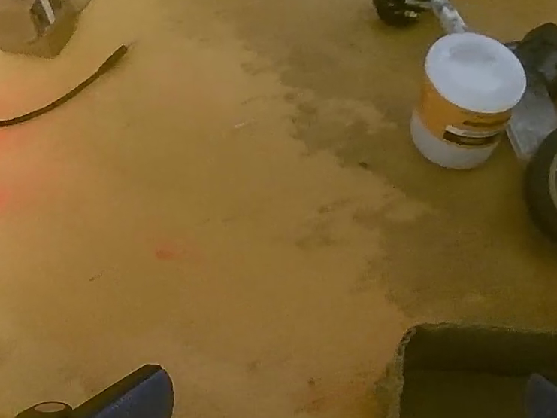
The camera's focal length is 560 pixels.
Operator: If the image were mirrored left to right before planning, on which side, right or left, would the white-lidded jar located at x=473, y=86 appear?
A. left
B. right
Robot: A
Operator: Which direction, left or right, would you tug the white-lidded jar located at x=473, y=86 to get it farther from the middle of the image?
A. left
B. right
Robot: B
